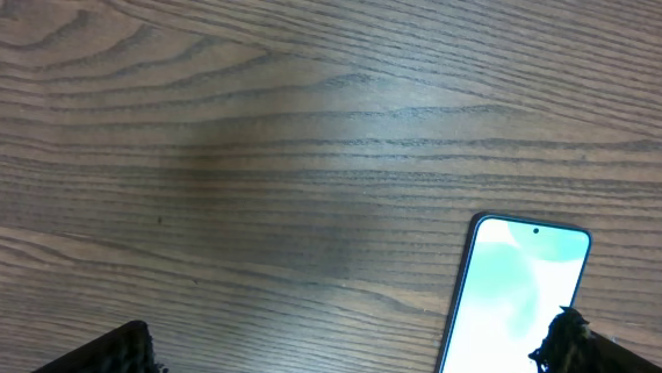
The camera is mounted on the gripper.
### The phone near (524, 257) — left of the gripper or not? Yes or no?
no

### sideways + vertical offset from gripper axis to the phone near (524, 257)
11.2 cm right / 5.4 cm down

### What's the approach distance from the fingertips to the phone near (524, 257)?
around 12.2 cm

